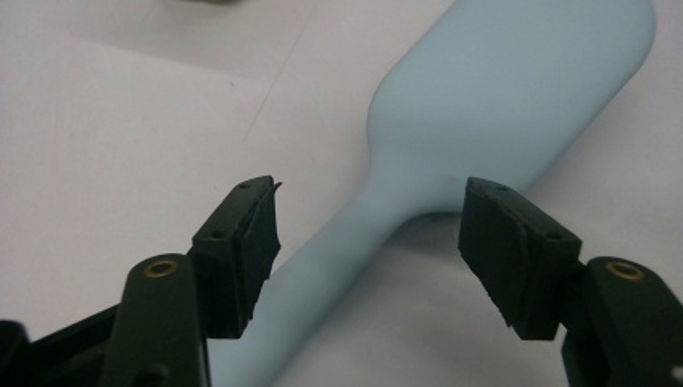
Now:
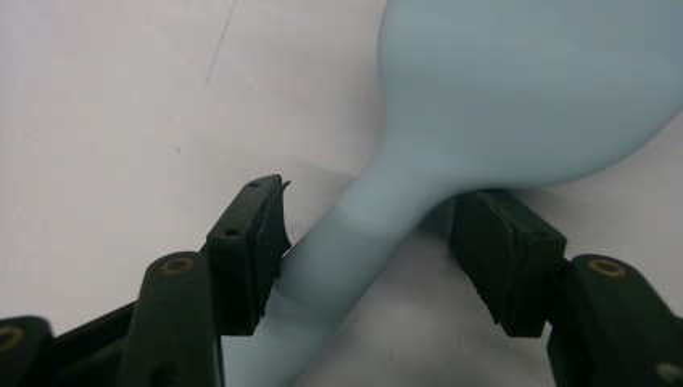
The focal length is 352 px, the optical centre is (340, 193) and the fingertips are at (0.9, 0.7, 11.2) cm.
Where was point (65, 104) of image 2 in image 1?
[131, 150]
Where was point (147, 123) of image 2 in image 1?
[193, 167]
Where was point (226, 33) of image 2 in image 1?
[262, 108]
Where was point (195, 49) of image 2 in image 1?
[238, 118]
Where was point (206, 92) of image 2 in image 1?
[242, 148]
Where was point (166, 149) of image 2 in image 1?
[205, 186]
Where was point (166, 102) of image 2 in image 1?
[210, 153]
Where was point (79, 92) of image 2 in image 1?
[144, 143]
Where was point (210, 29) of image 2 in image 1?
[250, 106]
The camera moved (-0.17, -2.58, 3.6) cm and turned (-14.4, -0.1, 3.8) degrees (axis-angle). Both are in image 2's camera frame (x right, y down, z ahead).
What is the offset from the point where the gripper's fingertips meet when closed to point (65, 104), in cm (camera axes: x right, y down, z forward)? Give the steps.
In image 1: (131, 150)
Lens distortion: small
Corrected for the turn = (131, 150) rotated by (14.4, 0.1, -3.8) degrees = (114, 71)
Disparity in x = 114 − 65 = 49 px
Pixels from centre = 114 − 340 = -226 px
Depth = (focal length × move right − pixels from centre × move ahead) ÷ disparity = (352 × (-0.17) − (-226) × 3.6) ÷ 49 = (-59.84 − (-813.6)) ÷ 49 = 753.76 ÷ 49 = 15.4 cm
Right of the camera ≈ -12.2 cm
Down from the camera ≈ -4.0 cm
Offset = (right, down, depth) − fingertips = (-12.2, -4.0, 15.4) − (0.9, 0.7, 11.2) = (-13.1, -4.7, 4.2) cm
Would closing now pinch that exact spot? no
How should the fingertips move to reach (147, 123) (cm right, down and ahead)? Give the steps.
In image 1: (193, 167)
Lens distortion: small
Corrected for the turn = (193, 167) rotated by (14.4, 0.1, -3.8) degrees = (182, 85)
Disparity in y = 85 − 123 = -38 px
Pixels from centre = 85 − 193 = -108 px
Depth = (focal length × move down − pixels from centre × move ahead) ÷ disparity = (352 × (-2.58) − (-108) × 3.6) ÷ (-38) = (-908.16 − (-388.8)) ÷ (-38) = -519.36 ÷ (-38) = 13.7 cm
Right of the camera = (x − centre x) × depth ÷ focal length = (147 − 340) × 13.7 ÷ 352 = -7.5 cm
Down from the camera = (y − centre y) × depth ÷ focal length = (123 − 193) × 13.7 ÷ 352 = -2.7 cm
Offset = (right, down, depth) − fingertips = (-7.5, -2.7, 13.7) − (0.9, 0.7, 11.2) = (-8.4, -3.4, 2.5) cm
Would closing now pinch that exact spot? no
